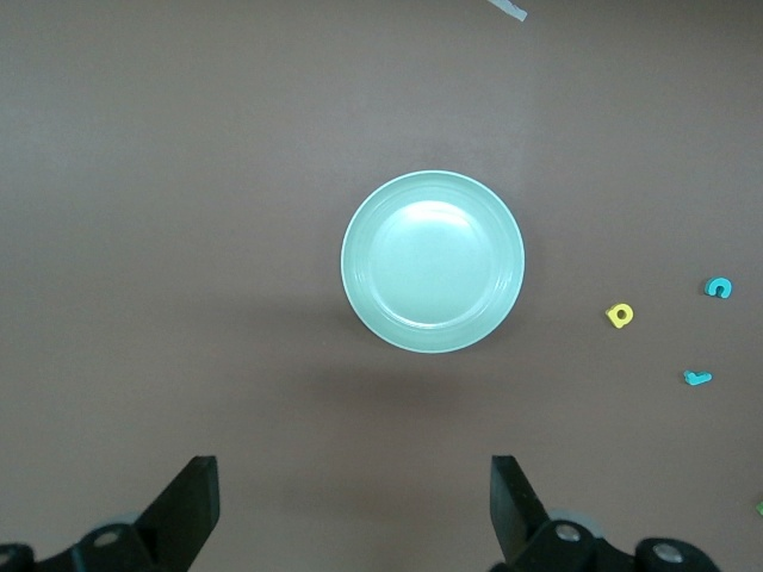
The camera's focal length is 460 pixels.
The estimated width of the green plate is 0.196 m.
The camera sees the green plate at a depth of 0.514 m.
